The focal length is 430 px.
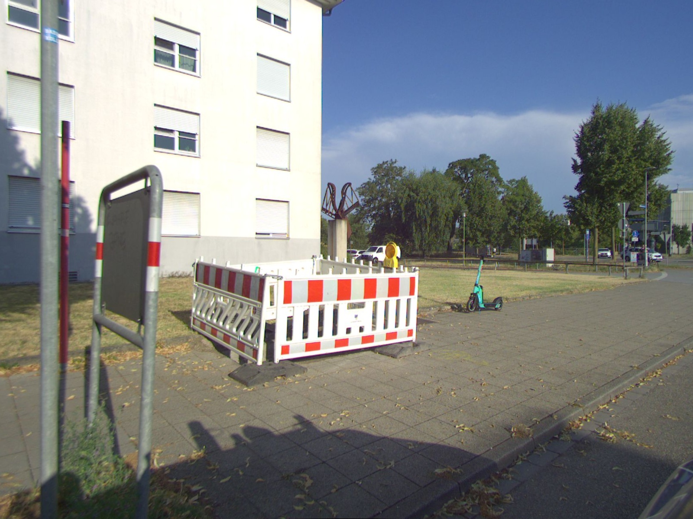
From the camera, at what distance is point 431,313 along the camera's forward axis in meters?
8.76

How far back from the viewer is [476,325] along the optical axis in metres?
7.76

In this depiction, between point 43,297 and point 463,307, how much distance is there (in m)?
9.08

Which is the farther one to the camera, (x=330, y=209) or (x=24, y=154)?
(x=330, y=209)

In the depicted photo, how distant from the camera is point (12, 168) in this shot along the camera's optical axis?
11.6 meters

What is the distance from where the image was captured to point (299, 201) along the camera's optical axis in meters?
17.8

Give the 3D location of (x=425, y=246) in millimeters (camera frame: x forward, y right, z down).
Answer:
(52470, 9666, -1561)

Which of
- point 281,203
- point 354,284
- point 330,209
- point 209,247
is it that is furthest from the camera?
point 330,209

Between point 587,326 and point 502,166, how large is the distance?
56276 millimetres

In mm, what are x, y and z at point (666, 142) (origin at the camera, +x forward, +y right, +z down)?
(29907, 22363, -7840)

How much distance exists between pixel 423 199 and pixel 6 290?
44.4 meters

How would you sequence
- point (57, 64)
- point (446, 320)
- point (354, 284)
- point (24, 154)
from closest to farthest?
point (57, 64), point (354, 284), point (446, 320), point (24, 154)

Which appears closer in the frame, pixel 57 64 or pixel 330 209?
pixel 57 64

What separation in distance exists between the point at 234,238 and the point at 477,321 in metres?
10.5

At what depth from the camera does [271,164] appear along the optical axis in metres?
17.0

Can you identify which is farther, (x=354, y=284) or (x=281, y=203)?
(x=281, y=203)

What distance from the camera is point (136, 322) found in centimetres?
670

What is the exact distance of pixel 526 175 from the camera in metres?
61.6

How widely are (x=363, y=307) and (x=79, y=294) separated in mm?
7030

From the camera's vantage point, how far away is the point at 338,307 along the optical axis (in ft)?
20.9

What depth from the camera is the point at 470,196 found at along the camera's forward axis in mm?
52012

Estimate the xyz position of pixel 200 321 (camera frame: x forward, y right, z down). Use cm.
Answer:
(604, -205, 84)

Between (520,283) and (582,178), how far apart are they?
24.1 meters
